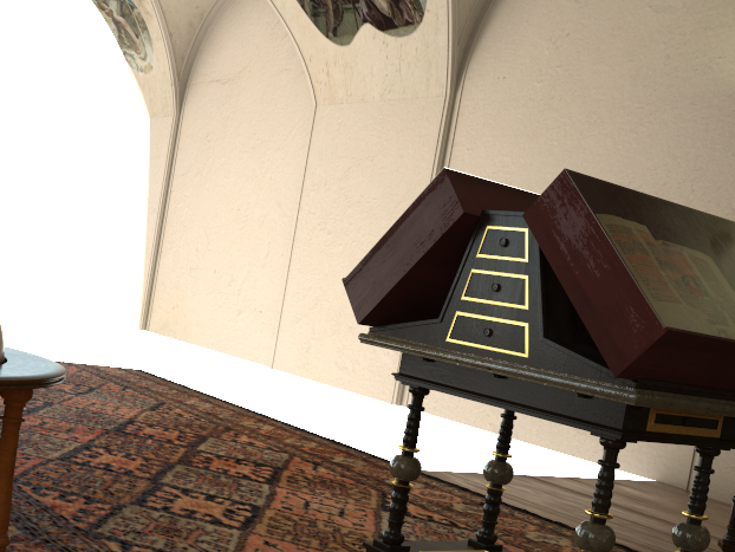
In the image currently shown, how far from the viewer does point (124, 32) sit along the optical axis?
20.7 metres

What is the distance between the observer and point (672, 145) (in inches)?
446

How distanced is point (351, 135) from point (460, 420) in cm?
488

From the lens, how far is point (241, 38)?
18941 millimetres

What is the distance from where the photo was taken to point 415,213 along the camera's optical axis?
15.5 feet

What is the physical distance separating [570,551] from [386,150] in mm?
9327

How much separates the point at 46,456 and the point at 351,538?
212 centimetres

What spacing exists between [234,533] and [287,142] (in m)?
12.4

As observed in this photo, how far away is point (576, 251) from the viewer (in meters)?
3.95

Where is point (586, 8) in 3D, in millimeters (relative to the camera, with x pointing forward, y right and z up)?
(12590, 2560, 3110)

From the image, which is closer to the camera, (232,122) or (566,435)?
(566,435)

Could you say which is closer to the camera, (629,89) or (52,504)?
(52,504)

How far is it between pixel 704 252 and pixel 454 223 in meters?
1.03

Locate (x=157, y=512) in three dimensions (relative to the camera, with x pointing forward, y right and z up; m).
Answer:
(5.55, -1.13, -1.27)

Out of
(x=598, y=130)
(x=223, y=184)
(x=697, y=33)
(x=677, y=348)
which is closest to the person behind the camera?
(x=677, y=348)

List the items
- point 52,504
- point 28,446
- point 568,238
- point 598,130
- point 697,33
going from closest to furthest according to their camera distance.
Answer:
point 568,238 < point 52,504 < point 28,446 < point 697,33 < point 598,130

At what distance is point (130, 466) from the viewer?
263 inches

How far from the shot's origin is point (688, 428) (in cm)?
417

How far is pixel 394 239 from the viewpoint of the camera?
4.80 m

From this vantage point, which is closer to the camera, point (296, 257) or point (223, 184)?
point (296, 257)

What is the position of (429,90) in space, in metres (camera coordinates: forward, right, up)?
(14.45, 0.84, 2.50)

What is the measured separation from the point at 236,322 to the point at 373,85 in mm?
4803

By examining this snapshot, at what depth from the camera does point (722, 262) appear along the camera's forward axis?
433cm
